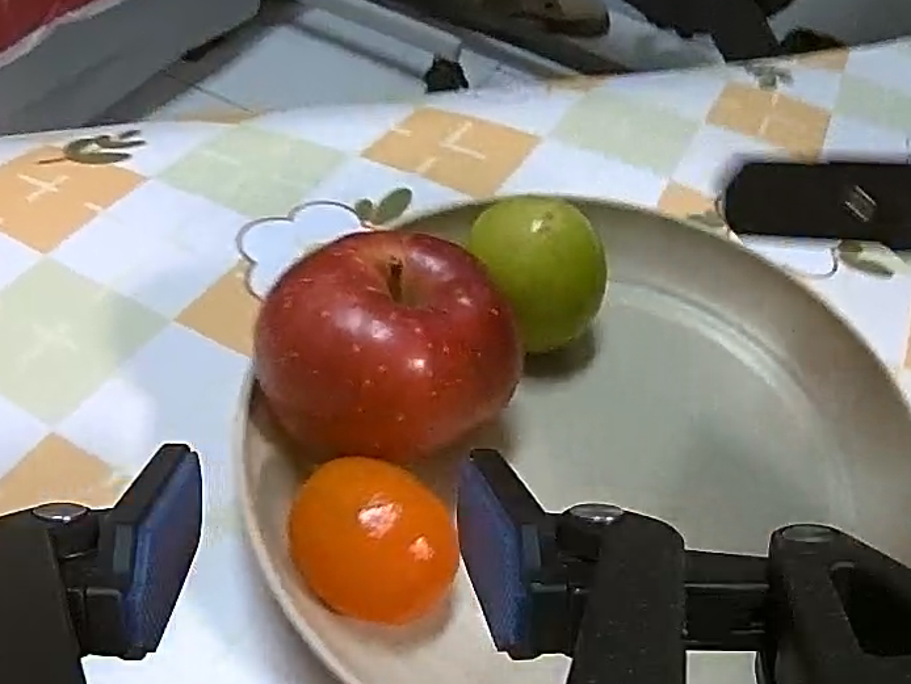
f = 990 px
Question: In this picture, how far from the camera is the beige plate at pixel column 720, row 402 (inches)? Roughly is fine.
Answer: 11 inches

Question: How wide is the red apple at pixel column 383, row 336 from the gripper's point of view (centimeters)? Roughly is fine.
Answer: 6 centimeters

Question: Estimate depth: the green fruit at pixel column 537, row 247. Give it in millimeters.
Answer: 274 millimeters

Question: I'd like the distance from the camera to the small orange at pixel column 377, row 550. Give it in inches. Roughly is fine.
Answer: 8 inches

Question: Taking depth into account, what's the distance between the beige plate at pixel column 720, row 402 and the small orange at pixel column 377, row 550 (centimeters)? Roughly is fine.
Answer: 13 centimeters

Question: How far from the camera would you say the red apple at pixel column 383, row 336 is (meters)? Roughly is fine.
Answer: 0.23 meters

